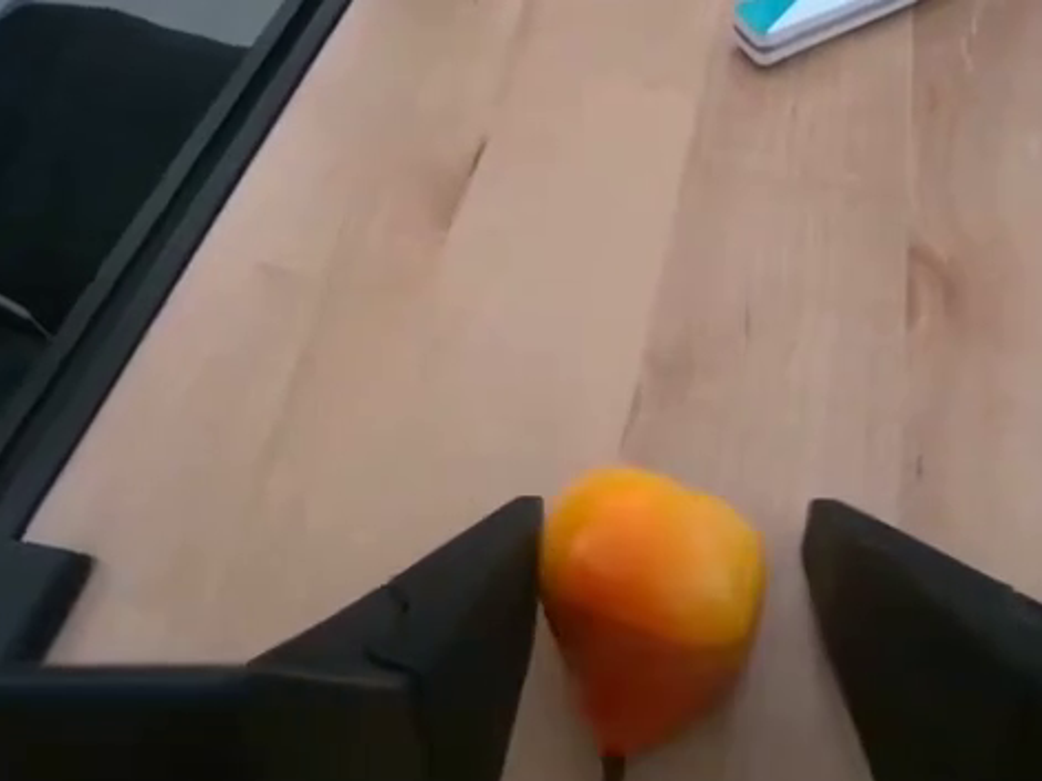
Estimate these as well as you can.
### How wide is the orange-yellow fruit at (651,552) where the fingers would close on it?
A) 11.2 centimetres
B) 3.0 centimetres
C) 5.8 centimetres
B

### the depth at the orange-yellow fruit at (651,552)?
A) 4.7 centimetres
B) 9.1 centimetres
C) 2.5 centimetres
B

